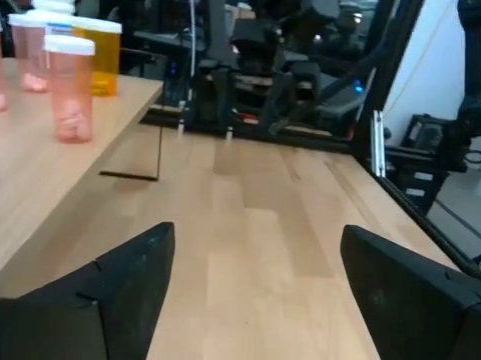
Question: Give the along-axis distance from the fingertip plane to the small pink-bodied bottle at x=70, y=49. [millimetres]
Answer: roughly 105 millimetres

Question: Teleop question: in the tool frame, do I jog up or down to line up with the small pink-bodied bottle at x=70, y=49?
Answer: up

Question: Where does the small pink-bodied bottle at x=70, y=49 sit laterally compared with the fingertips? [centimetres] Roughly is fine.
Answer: 10 centimetres left

